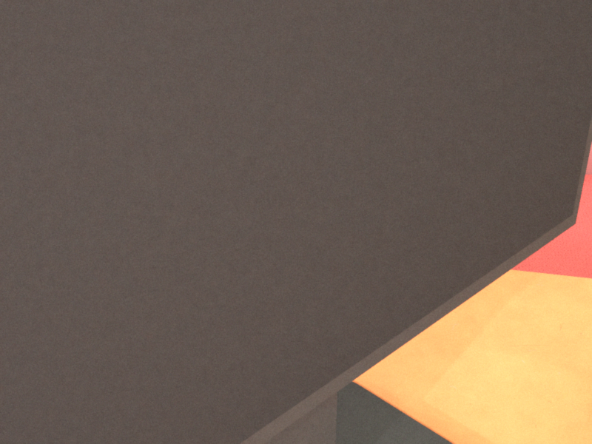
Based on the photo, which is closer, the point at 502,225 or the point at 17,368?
the point at 17,368

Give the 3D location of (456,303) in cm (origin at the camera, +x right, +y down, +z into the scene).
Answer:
(9.6, 4.8, 49.0)

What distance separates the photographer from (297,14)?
1.010ft

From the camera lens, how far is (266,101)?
31.2 cm

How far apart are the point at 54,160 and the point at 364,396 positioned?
0.351 metres

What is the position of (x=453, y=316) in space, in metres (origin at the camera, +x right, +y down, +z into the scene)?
(0.125, 0.074, 0.650)

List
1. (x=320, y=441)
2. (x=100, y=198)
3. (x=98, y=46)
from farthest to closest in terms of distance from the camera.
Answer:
(x=320, y=441), (x=100, y=198), (x=98, y=46)

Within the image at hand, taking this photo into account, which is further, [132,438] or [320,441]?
[320,441]

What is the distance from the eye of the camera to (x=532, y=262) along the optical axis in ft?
7.590

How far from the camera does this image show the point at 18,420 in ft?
0.922

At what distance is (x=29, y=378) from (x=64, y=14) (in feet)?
0.399

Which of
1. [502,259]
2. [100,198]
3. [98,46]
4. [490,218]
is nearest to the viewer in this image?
[98,46]

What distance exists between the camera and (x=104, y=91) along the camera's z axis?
0.849 ft

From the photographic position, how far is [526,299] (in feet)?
2.200

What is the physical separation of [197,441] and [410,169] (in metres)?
0.162

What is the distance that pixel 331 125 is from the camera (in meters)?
0.345

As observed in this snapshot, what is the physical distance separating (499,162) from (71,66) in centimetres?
28.3

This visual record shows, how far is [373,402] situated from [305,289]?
0.203 meters

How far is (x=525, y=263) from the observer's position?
2307 millimetres

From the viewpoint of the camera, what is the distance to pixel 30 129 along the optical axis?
0.803 feet

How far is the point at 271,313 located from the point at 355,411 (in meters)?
0.205

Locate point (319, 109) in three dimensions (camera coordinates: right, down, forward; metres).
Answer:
(0.009, -0.046, 0.336)

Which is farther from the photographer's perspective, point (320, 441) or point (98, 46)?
point (320, 441)
